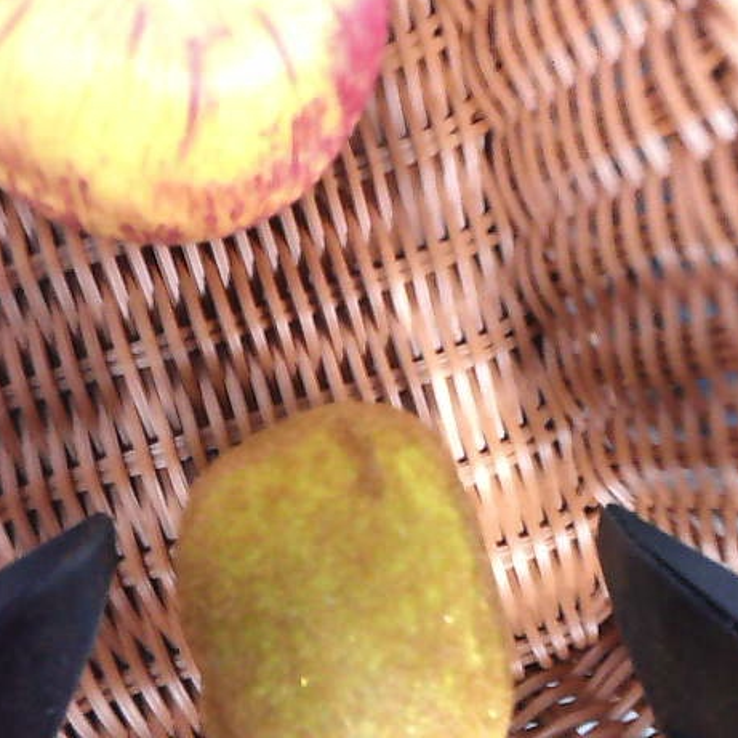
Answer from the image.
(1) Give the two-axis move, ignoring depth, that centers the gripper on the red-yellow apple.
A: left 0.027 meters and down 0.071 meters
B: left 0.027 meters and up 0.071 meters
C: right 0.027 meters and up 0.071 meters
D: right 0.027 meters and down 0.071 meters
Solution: B
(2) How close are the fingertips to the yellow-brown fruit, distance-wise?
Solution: 0.015 meters.
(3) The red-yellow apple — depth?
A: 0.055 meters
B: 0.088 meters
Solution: B
